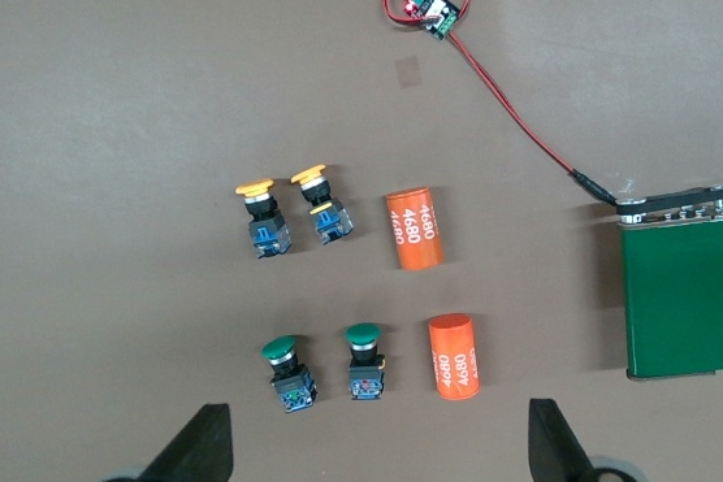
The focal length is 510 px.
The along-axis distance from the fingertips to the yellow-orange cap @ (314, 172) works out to 36 centimetres.
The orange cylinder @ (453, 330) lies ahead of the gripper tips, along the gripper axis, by 35 centimetres.
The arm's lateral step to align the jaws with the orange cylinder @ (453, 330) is 5 centimetres right.
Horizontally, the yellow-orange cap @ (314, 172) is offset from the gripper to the left.
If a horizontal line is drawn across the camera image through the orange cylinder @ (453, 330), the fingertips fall below it.
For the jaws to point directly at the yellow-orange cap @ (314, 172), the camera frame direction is up.
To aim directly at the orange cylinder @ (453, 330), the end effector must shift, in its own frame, down.
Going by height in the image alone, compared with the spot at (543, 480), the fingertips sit higher.
